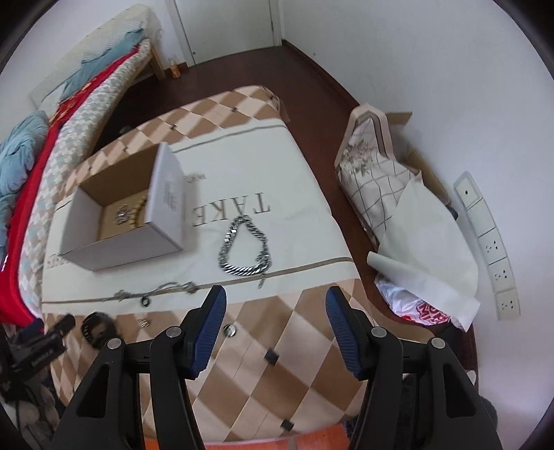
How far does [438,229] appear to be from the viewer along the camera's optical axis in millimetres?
451

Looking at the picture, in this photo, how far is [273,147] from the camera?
0.941 feet

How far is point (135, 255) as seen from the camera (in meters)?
0.217

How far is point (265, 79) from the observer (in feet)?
3.827

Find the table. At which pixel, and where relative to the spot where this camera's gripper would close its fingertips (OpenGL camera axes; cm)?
[294,350], offset (1.8, -7.5, -5.6)

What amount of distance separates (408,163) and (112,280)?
827 mm

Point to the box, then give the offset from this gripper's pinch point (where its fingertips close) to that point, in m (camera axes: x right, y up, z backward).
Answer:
[121,222], offset (-0.231, 0.057, -0.130)

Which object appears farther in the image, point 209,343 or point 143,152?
point 143,152

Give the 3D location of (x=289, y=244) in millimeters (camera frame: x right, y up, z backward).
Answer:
(15, -10, -229)

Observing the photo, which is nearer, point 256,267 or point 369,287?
point 256,267

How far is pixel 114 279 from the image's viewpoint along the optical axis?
0.227m

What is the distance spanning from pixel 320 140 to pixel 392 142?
0.384 metres

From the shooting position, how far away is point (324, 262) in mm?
217

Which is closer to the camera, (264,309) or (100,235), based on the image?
(264,309)

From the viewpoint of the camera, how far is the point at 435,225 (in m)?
0.458

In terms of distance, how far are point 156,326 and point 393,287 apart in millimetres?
566

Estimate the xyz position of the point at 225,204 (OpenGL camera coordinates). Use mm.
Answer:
(-60, 38, -254)

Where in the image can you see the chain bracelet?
(244, 248)

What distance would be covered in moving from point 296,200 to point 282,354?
170 mm

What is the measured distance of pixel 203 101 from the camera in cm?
36.0
